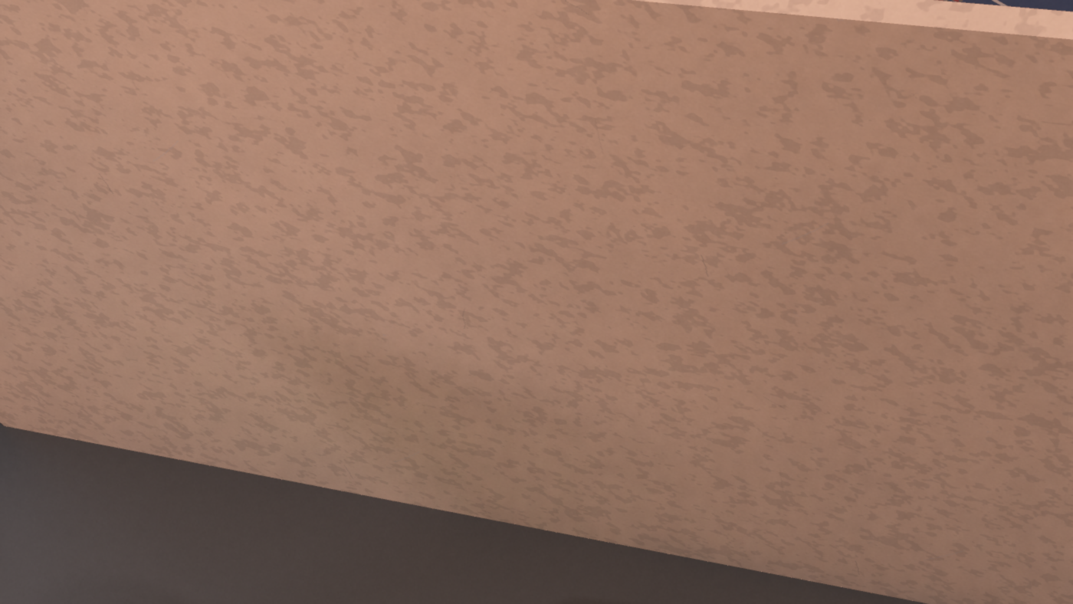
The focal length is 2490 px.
What distance is point (484, 234) from the camera at, in millimeters?
The depth is 453 mm.
closer one? point (43, 41) / point (319, 403)
I'd say point (43, 41).
What's the depth of point (446, 479) in this frame, in millimeters?
Roughly 575 mm.
Which is at less depth: point (632, 419) or point (756, 114)?
Point (756, 114) is nearer.
How far away does point (1019, 422) sit from the point where this was shot, in millimeters?
The camera is 449 mm from point (1019, 422).
